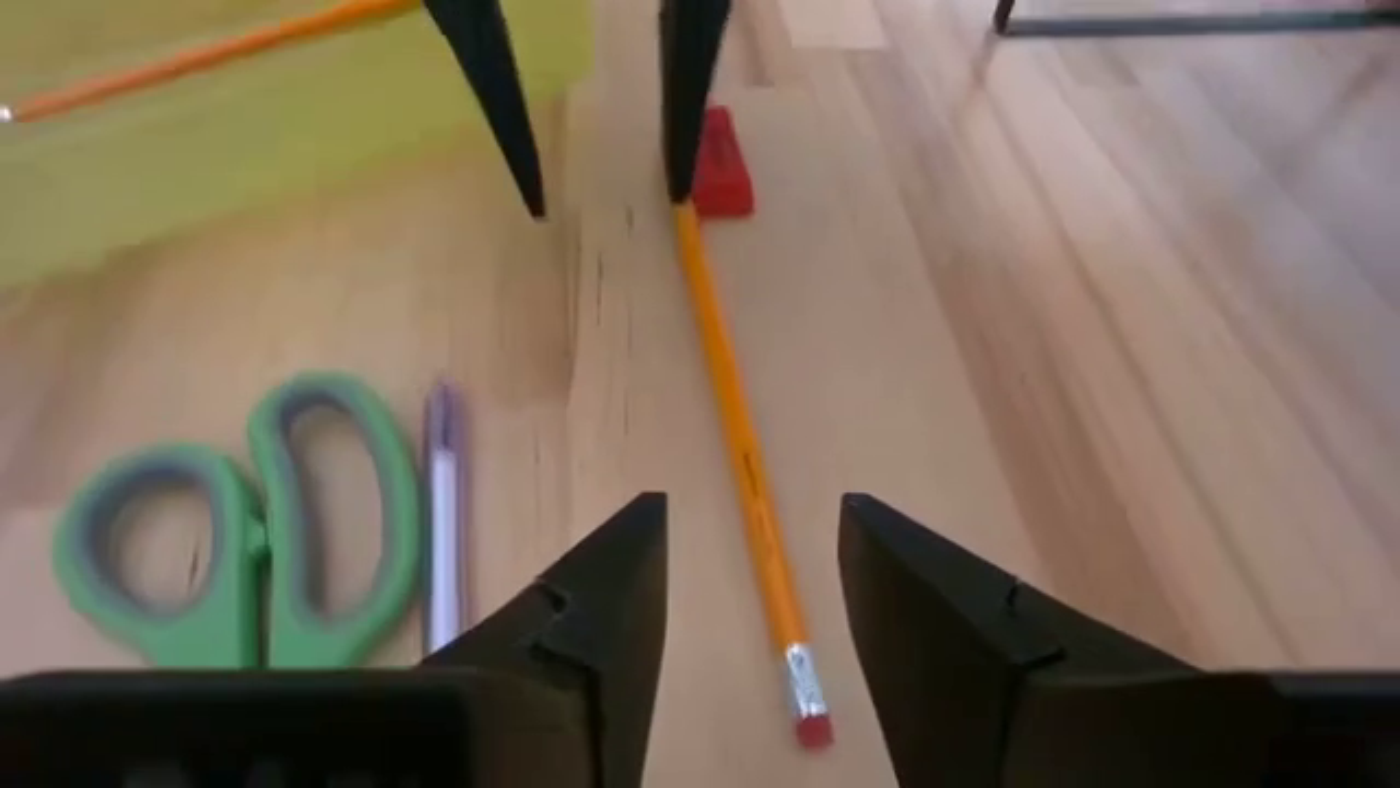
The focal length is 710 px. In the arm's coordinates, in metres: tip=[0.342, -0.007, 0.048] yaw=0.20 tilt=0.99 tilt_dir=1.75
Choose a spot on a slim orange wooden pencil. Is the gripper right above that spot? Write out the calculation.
Slim orange wooden pencil: at (736, 427)
Where the gripper would land: (735, 632)
Gap right in the picture: about 0.002 m
Gap up in the picture: about 0.051 m
Picture right, in the arm's axes = (cos(yaw), sin(yaw)) = (cos(0.20), sin(0.20)) = (0.980, 0.199)
Picture up, in the arm's axes = (-sin(yaw), cos(yaw)) = (-0.199, 0.980)
Move = gap right * picture right + gap up * picture up = 0.002 * (0.980, 0.199) + 0.051 * (-0.199, 0.980) = (-0.008, 0.050) m
Goal = tip + move = (0.342, -0.007) + (-0.008, 0.050) = (0.334, 0.043) m
Distance to move = sqrt((-0.008)^2 + 0.050^2) = 0.051 m
Lined up (within 0.02 m)? 0.051 >= 0.02, so no
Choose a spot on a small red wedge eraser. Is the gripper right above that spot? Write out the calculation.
Small red wedge eraser: at (718, 163)
Where the gripper would land: (735, 632)
Gap right in the picture: about -0.001 m
Gap up in the picture: about 0.150 m
Picture right, in the arm's axes = (cos(yaw), sin(yaw)) = (cos(0.20), sin(0.20)) = (0.980, 0.199)
Picture up, in the arm's axes = (-sin(yaw), cos(yaw)) = (-0.199, 0.980)
Move = gap right * picture right + gap up * picture up = -0.001 * (0.980, 0.199) + 0.150 * (-0.199, 0.980) = (-0.031, 0.147) m
Goal = tip + move = (0.342, -0.007) + (-0.031, 0.147) = (0.311, 0.140) m
Distance to move = sqrt((-0.031)^2 + 0.147^2) = 0.150 m
Lined up (within 0.02 m)? 0.150 >= 0.02, so no
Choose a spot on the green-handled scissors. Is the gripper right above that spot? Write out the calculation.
Green-handled scissors: at (230, 515)
Where the gripper would land: (735, 632)
Gap right in the picture: about -0.113 m
Gap up in the picture: about 0.022 m
Picture right, in the arm's axes = (cos(yaw), sin(yaw)) = (cos(0.20), sin(0.20)) = (0.980, 0.199)
Picture up, in the arm's axes = (-sin(yaw), cos(yaw)) = (-0.199, 0.980)
Move = gap right * picture right + gap up * picture up = -0.113 * (0.980, 0.199) + 0.022 * (-0.199, 0.980) = (-0.115, -0.001) m
Goal = tip + move = (0.342, -0.007) + (-0.115, -0.001) = (0.227, -0.008) m
Distance to move = sqrt((-0.115)^2 + (-0.001)^2) = 0.115 m
Lined up (within 0.02 m)? 0.115 >= 0.02, so no
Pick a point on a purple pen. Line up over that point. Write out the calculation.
Purple pen: at (445, 515)
Where the gripper would land: (735, 632)
Gap right in the picture: about -0.067 m
Gap up in the picture: about 0.026 m
Picture right, in the arm's axes = (cos(yaw), sin(yaw)) = (cos(0.20), sin(0.20)) = (0.980, 0.199)
Picture up, in the arm's axes = (-sin(yaw), cos(yaw)) = (-0.199, 0.980)
Move = gap right * picture right + gap up * picture up = -0.067 * (0.980, 0.199) + 0.026 * (-0.199, 0.980) = (-0.071, 0.012) m
Goal = tip + move = (0.342, -0.007) + (-0.071, 0.012) = (0.271, 0.005) m
Distance to move = sqrt((-0.071)^2 + 0.012^2) = 0.072 m
Lined up before the move (within 0.02 m)? 0.072 >= 0.02, so no
